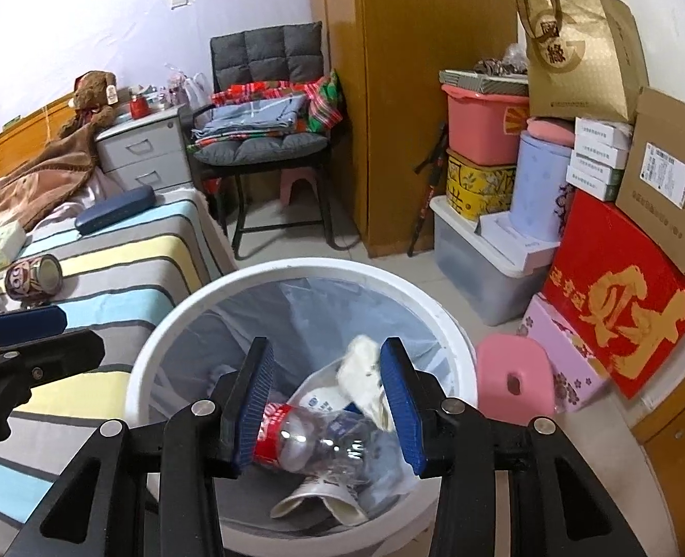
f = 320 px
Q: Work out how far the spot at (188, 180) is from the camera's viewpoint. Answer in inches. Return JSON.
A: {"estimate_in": 43.0}
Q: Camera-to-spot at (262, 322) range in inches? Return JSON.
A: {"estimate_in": 11.4}
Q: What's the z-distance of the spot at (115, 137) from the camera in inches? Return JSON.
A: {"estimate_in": 34.7}
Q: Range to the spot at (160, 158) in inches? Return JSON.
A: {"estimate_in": 39.4}
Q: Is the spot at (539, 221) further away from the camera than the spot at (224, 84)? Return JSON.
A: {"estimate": false}
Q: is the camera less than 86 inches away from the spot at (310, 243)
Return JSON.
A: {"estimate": true}
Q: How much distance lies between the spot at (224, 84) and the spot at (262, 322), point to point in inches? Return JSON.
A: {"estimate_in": 42.2}
